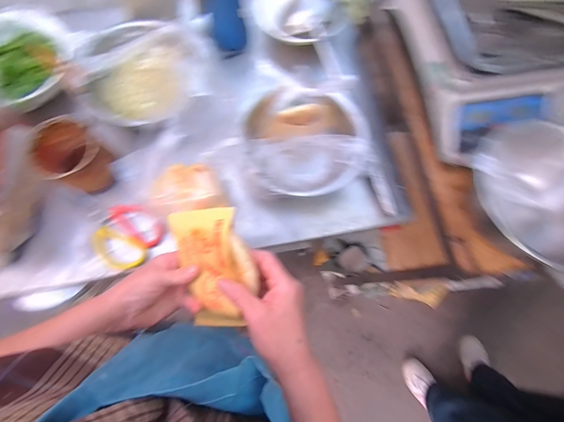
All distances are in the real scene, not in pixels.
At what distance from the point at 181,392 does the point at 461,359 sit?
126.3cm

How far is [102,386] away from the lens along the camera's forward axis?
20.1 cm

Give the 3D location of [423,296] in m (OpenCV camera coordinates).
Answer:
(0.525, 0.316, 1.084)

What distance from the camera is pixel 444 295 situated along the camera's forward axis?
1089 mm

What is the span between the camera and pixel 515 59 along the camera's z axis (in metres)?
0.405

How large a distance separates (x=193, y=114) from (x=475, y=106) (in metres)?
0.443

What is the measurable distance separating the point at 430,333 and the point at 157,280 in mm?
1175

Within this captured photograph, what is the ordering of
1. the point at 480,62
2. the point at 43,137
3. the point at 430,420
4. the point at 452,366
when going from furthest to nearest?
the point at 452,366 > the point at 430,420 > the point at 43,137 > the point at 480,62

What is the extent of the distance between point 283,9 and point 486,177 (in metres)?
0.506

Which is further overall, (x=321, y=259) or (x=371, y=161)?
(x=321, y=259)

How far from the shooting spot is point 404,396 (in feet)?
3.730

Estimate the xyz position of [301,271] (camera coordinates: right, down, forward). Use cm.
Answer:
(8.6, 26.1, 126.4)

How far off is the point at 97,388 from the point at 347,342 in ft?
3.683

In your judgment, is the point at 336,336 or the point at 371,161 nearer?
the point at 371,161

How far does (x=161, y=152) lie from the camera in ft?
1.638

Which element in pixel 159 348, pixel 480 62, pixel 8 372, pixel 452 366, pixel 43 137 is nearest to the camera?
pixel 8 372

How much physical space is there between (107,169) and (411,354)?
1.249 meters

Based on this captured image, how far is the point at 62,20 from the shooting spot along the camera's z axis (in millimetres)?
615

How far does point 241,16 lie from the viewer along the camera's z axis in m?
0.575

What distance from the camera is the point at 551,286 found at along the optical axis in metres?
1.140

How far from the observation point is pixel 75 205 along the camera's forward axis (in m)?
0.516

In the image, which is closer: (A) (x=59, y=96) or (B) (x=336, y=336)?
(A) (x=59, y=96)

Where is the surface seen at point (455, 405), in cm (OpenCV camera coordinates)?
(58.3, 65.5, 98.5)
